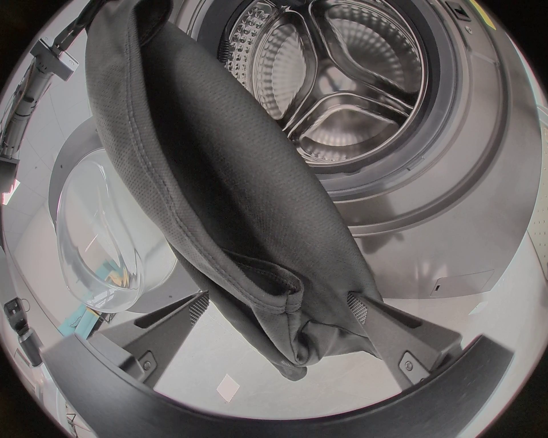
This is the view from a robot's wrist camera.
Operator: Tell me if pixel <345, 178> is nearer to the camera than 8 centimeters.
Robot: No
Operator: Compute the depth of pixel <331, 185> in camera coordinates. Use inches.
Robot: That's 7.0 inches.
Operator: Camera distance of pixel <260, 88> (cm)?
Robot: Roughly 36.5 centimeters.
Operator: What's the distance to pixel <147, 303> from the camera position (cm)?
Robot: 22.9 centimeters or so.
